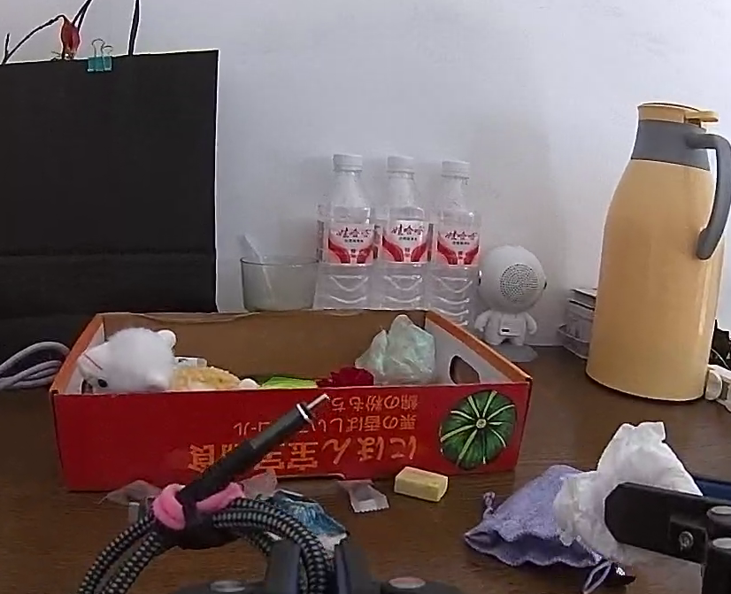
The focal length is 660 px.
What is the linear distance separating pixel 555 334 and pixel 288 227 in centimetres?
37.5

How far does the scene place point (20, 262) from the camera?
0.59m

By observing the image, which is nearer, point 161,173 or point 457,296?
point 161,173

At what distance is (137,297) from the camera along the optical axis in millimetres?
620

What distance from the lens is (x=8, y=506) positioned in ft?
1.18

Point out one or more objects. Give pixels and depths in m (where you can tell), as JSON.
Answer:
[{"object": "yellow thermos", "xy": [660, 259], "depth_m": 0.628}, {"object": "black paper bag", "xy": [96, 196], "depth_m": 0.598}, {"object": "yellow block", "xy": [422, 482], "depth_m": 0.417}, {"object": "coiled braided cable", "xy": [197, 535]}, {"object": "red cardboard box", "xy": [231, 441]}, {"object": "white plush toy", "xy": [134, 360], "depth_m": 0.385}]

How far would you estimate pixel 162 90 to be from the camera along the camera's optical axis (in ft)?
1.95

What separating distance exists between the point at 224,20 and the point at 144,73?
149 mm

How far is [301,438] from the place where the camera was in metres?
0.41

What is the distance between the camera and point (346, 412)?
0.42 meters

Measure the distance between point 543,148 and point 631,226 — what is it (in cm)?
19.6

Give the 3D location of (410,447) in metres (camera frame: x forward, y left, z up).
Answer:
(0.434, -0.030, -0.100)

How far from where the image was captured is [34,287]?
0.60m

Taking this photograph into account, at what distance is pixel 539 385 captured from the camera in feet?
2.21

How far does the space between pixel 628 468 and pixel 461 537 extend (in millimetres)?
201

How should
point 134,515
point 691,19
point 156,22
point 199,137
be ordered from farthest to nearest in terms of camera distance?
point 691,19 > point 156,22 > point 199,137 > point 134,515

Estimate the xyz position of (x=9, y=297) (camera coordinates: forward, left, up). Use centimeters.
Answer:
(59.2, 35.2, 0.8)

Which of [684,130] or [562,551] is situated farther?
[684,130]
